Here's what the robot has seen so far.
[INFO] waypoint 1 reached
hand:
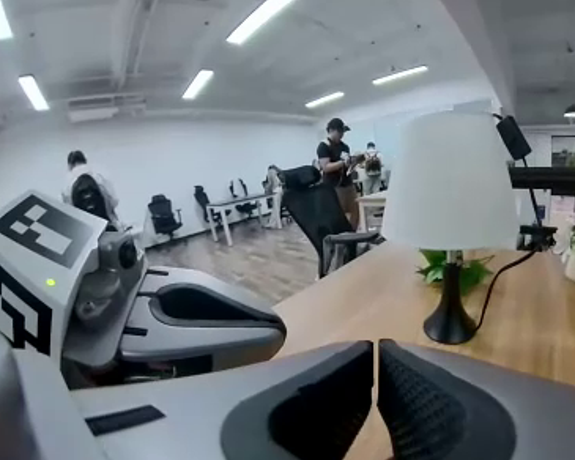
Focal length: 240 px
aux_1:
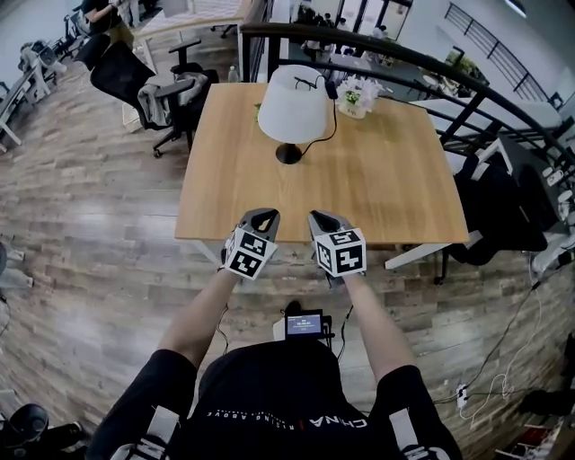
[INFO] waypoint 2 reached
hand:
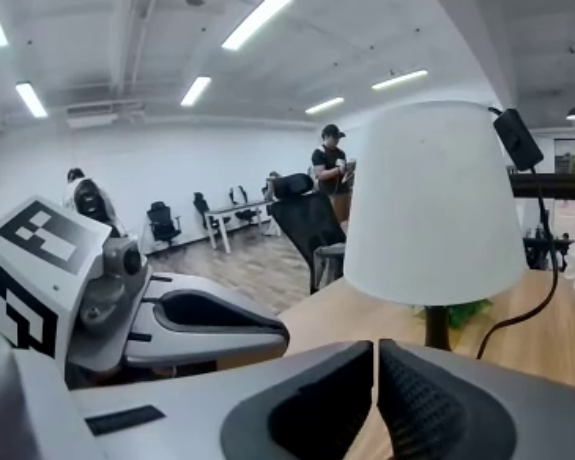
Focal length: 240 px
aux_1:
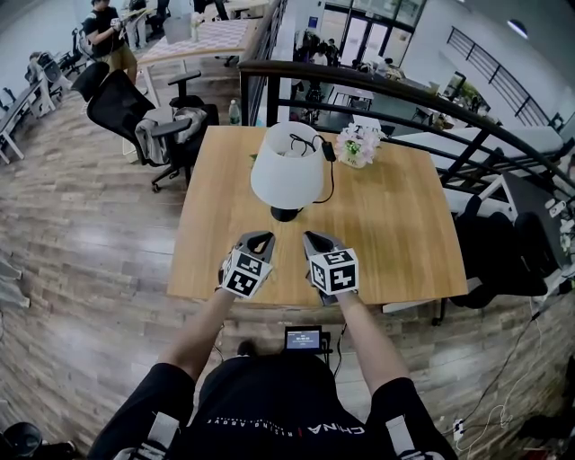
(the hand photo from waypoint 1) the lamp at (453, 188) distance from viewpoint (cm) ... 23
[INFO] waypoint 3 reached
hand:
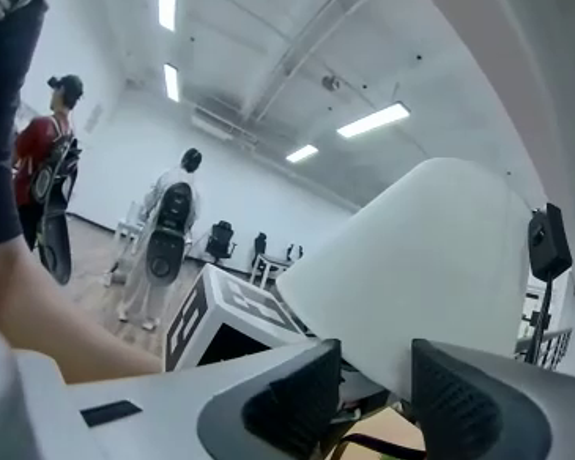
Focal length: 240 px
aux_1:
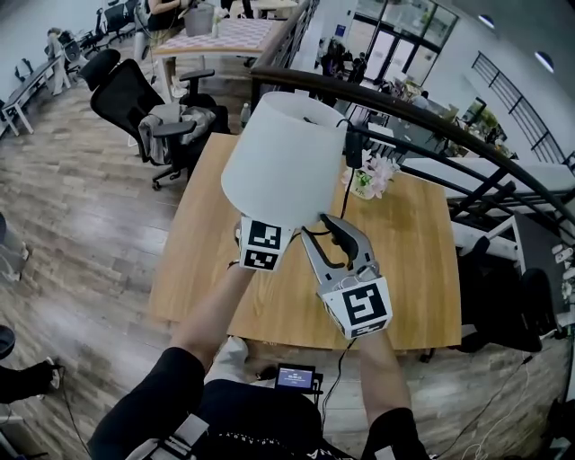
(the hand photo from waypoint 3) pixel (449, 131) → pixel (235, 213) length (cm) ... 538
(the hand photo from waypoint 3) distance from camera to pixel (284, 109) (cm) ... 508
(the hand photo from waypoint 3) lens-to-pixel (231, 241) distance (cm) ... 655
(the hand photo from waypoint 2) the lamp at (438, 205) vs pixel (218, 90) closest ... lamp at (438, 205)
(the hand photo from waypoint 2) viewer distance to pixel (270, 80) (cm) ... 566
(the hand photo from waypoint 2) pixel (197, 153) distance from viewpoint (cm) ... 622
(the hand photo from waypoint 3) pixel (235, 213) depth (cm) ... 657
